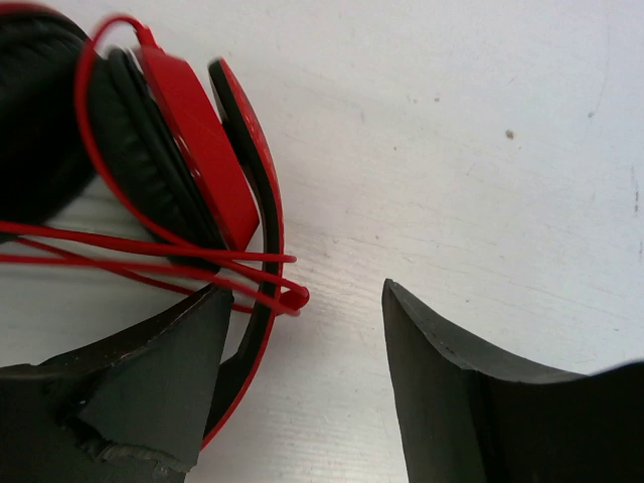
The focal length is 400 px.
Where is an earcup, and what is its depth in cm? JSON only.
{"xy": [137, 146], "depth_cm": 11.7}
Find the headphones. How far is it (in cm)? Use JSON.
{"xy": [131, 116], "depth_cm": 11.7}
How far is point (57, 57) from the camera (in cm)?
12.2
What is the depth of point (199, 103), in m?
0.13
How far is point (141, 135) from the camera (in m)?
0.12
